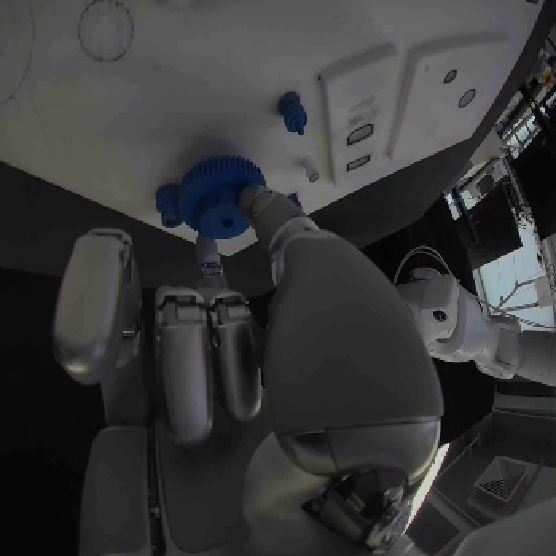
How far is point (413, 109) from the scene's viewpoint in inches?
5.24

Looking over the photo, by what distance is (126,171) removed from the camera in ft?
0.350

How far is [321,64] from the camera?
9.4 centimetres

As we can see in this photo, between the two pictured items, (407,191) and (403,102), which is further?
(407,191)

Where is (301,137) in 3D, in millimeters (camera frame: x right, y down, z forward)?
(19, -82, 144)

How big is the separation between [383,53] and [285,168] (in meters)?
0.103

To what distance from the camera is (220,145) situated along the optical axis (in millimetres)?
125

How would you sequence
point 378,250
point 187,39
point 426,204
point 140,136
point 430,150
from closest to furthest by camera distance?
point 187,39, point 140,136, point 430,150, point 426,204, point 378,250

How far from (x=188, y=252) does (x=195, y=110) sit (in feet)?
0.553

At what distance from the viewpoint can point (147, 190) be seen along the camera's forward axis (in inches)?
5.10

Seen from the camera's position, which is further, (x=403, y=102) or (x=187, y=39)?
(x=403, y=102)

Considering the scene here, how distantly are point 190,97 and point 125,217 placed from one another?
0.103 meters

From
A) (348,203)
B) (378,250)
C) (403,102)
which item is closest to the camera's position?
(403,102)

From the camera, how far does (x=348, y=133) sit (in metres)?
0.142

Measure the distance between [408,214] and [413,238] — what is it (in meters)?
0.957

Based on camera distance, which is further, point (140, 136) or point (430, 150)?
point (430, 150)

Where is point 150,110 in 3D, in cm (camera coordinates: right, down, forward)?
(-6.4, -6.8, 8.3)

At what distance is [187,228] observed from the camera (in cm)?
19.3

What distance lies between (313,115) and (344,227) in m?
0.270

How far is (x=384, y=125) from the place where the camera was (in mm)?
147

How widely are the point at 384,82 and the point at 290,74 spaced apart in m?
0.066

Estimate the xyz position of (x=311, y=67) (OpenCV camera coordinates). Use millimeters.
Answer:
(20, -92, 95)

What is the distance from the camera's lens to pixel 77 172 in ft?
0.282
